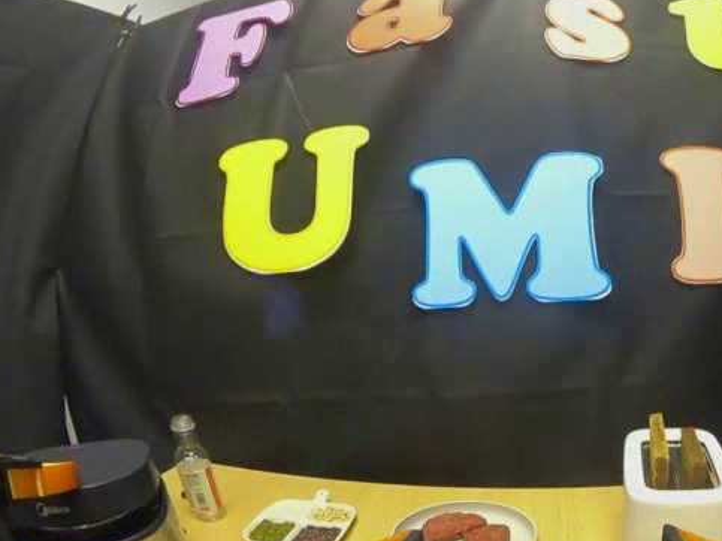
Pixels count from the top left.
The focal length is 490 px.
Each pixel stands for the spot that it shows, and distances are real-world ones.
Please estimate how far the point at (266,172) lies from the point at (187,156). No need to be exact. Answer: Around 0.26 m.
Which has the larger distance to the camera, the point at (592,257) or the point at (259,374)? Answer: The point at (259,374) is deeper.
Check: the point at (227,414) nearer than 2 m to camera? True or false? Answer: True.
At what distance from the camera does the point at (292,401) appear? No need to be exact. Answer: Around 0.96 m.
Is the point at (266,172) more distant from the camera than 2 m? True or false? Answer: False.
